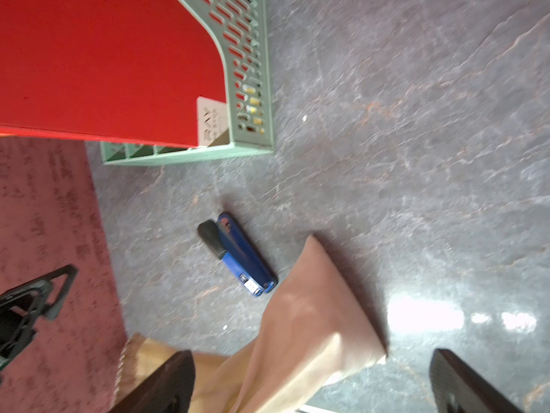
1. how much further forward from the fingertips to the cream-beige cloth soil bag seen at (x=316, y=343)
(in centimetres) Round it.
Along the tool axis, the cream-beige cloth soil bag seen at (x=316, y=343) sits beyond the tool tip by 12 cm.
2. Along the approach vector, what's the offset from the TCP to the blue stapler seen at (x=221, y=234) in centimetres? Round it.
Counting only the direction the gripper points, the blue stapler seen at (x=221, y=234) is ahead of the jaw tips by 30 cm.
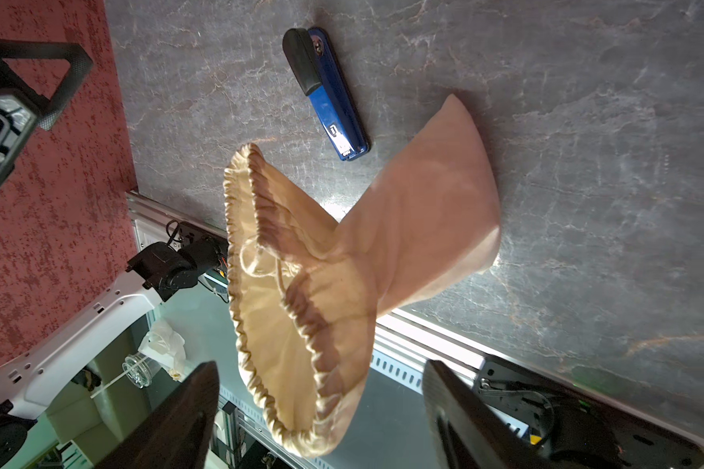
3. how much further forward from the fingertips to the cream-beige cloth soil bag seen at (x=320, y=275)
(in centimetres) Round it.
Along the tool axis, the cream-beige cloth soil bag seen at (x=320, y=275) sits beyond the tool tip by 4 cm.
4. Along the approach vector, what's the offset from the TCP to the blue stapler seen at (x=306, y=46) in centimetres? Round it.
Counting only the direction the gripper points, the blue stapler seen at (x=306, y=46) is ahead of the jaw tips by 28 cm.
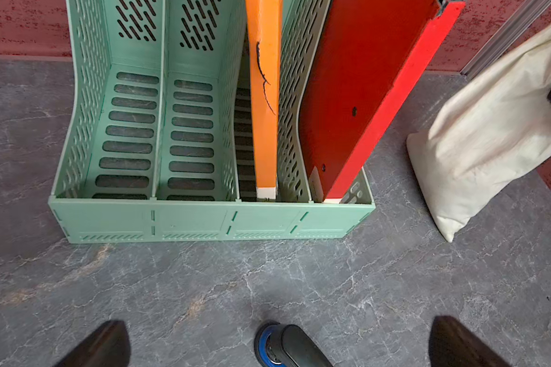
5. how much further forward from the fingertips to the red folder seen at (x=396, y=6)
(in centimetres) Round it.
Along the tool axis, the red folder seen at (x=396, y=6) sits beyond the tool tip by 16 cm.
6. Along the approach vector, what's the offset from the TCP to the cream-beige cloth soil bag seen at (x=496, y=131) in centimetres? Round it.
Counting only the direction the gripper points, the cream-beige cloth soil bag seen at (x=496, y=131) is ahead of the jaw tips by 33 cm.
